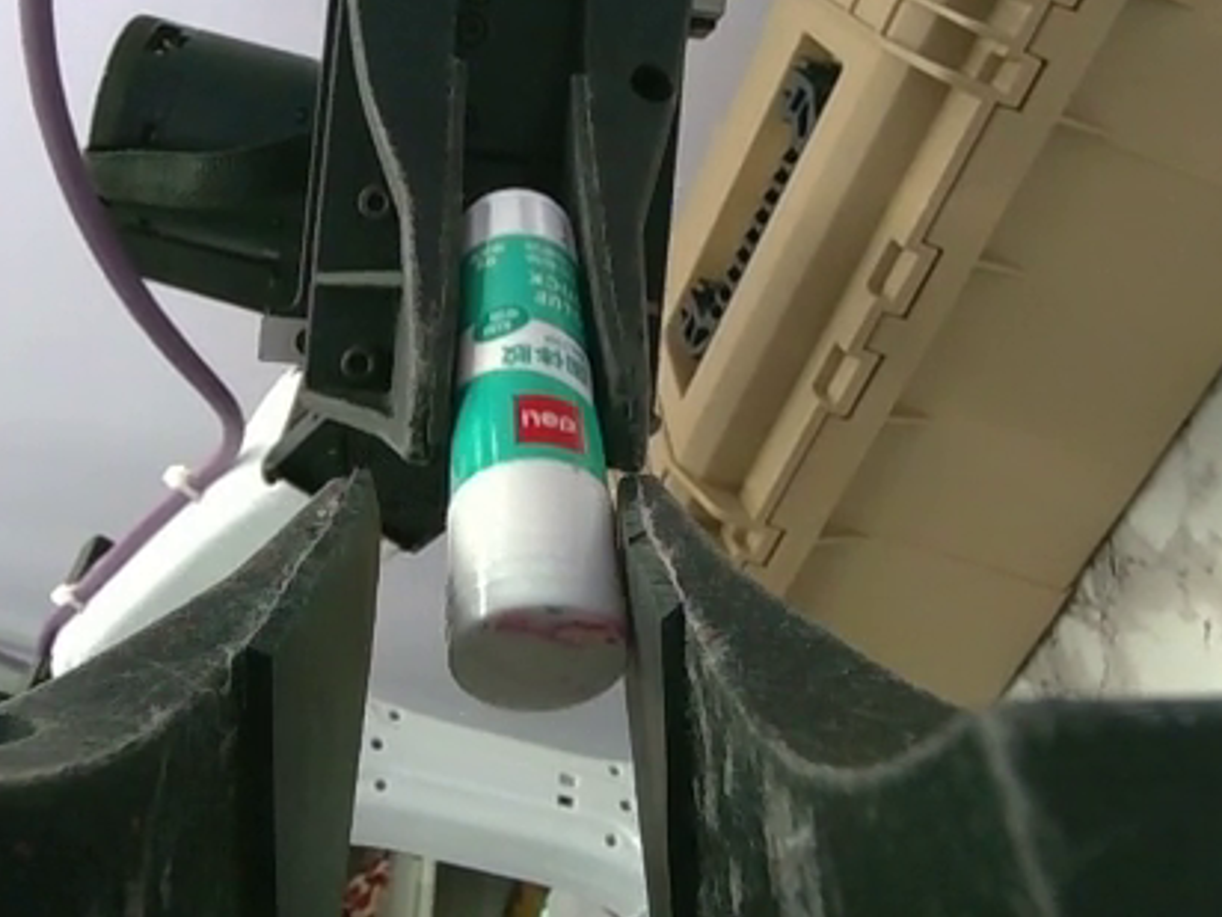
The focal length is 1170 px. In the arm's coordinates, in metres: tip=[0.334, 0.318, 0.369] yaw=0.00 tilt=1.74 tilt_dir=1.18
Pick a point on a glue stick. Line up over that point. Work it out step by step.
Glue stick: pixel (535, 595)
Going straight down, the gripper lands at: (494, 496)
Gap right in the picture ~ 0.009 m
Gap up in the picture ~ -0.030 m
Picture right, in the arm's axes = (cos(yaw), sin(yaw)) = (cos(0.00), sin(0.00)) = (1.000, 0.000)
Picture up, in the arm's axes = (-sin(yaw), cos(yaw)) = (0.000, 1.000)
Move = gap right * picture right + gap up * picture up = 0.009 * (1.000, 0.000) + (-0.030) * (0.000, 1.000) = (0.009, -0.030) m
New position = tip + move = (0.334, 0.318) + (0.009, -0.030) = (0.343, 0.288) m
Length of the move = sqrt(0.009**2 + (-0.030)**2) = 0.031 m
Lined up before moving (within 0.02 m)? 0.031 >= 0.02, so no
